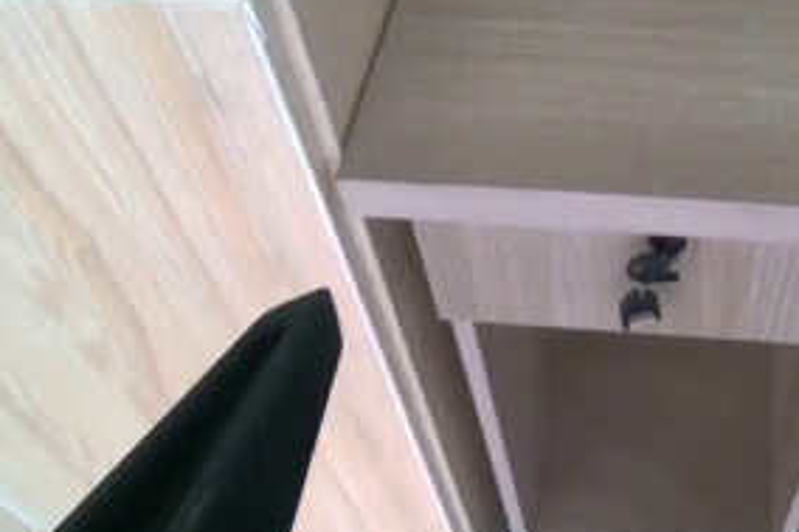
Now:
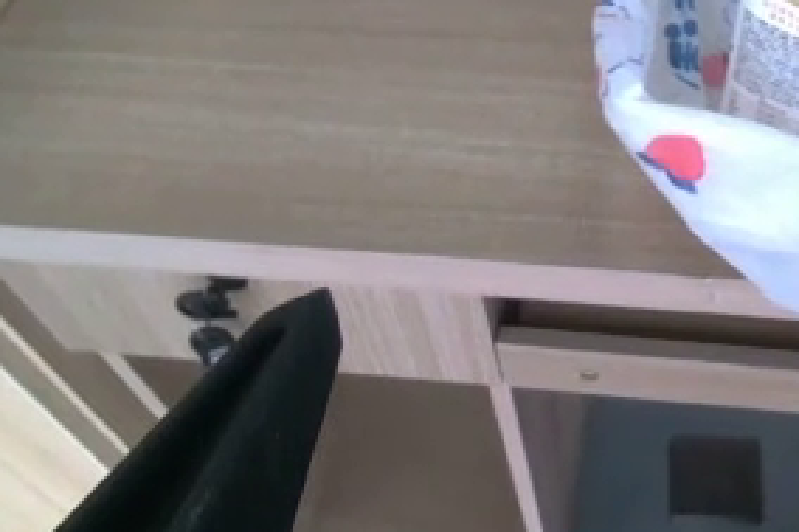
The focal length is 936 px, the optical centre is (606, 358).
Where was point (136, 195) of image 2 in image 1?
[607, 158]
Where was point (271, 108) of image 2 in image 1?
[708, 74]
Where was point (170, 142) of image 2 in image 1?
[619, 107]
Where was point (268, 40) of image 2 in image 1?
[678, 9]
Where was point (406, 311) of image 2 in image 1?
out of view
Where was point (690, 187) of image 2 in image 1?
out of view
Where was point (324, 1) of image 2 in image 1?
out of view
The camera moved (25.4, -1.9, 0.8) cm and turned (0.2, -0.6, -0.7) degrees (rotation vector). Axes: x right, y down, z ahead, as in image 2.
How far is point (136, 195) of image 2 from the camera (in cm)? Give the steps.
In image 1: (607, 158)
Lens distortion: small
Corrected for the turn = (607, 158) rotated by (-0.2, 0.6, 0.7) degrees = (619, 161)
Parallax in x = 619 − 136 = 483 px
Pixels from centre = 619 − 606 = 13 px
Depth = (focal length × move right − pixels from centre × move ahead) ÷ parallax = (936 × 25.4 − 13 × 0.8) ÷ 483 = (23774.4 − 10.4) ÷ 483 = 23764 ÷ 483 = 49.2 cm
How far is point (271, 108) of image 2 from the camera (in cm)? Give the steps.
In image 1: (708, 74)
Lens distortion: small
Corrected for the turn = (708, 74) rotated by (-0.2, 0.6, 0.7) degrees = (721, 79)
Parallax in x = 721 − 271 = 450 px
Pixels from centre = 721 − 606 = 115 px
Depth = (focal length × move right − pixels from centre × move ahead) ÷ parallax = (936 × 25.4 − 115 × 0.8) ÷ 450 = (23774.4 − 92) ÷ 450 = 23682.4 ÷ 450 = 52.6 cm
